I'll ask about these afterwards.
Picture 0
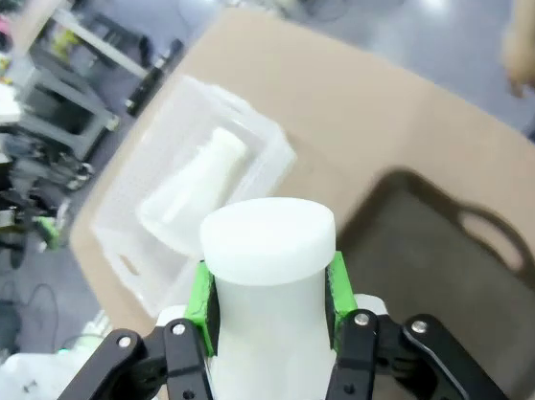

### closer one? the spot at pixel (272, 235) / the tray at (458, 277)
The spot at pixel (272, 235)

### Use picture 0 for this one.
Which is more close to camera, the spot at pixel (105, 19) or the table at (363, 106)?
The table at (363, 106)

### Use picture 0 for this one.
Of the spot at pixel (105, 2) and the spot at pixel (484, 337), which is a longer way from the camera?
The spot at pixel (105, 2)

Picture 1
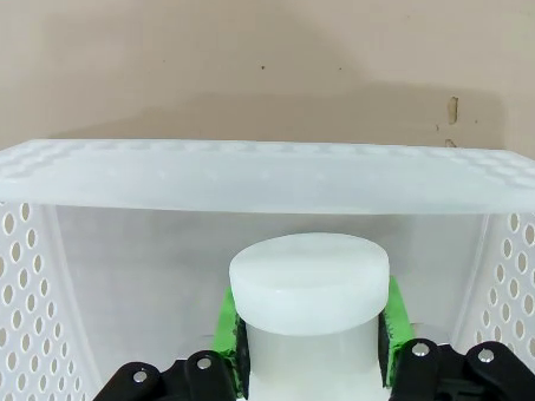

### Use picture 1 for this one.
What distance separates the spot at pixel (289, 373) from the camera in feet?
Around 0.4 ft

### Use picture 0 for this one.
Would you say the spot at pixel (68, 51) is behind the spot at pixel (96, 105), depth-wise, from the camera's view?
Yes

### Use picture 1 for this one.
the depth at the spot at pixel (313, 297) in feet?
Around 0.4 ft

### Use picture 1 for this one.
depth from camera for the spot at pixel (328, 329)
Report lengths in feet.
Around 0.4 ft

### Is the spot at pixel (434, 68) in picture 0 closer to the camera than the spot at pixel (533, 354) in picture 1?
No

